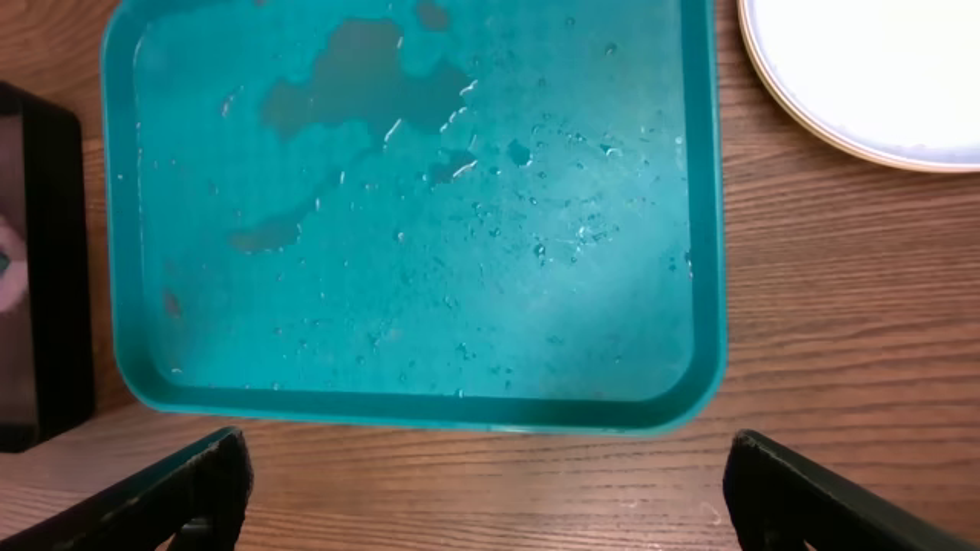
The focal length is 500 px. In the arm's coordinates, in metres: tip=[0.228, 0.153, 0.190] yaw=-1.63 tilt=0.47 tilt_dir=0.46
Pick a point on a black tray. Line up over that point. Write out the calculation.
Black tray: at (37, 276)
Going straight down, the gripper lands at: (571, 326)
Error right in the picture ≈ -0.376 m
Error up in the picture ≈ 0.024 m
Picture right, in the arm's axes = (cos(yaw), sin(yaw)) = (cos(-1.63), sin(-1.63)) = (-0.059, -0.998)
Picture up, in the arm's axes = (-sin(yaw), cos(yaw)) = (0.998, -0.059)
Move = error right × picture right + error up × picture up = -0.376 × (-0.059, -0.998) + 0.024 × (0.998, -0.059) = (0.046, 0.374) m
Target = tip + move = (0.228, 0.153) + (0.046, 0.374) = (0.274, 0.527) m
Distance to move = √(0.046² + 0.374²) = 0.377 m
Lined up to begin with (within 0.02 m)? 0.377 ≥ 0.02, so no
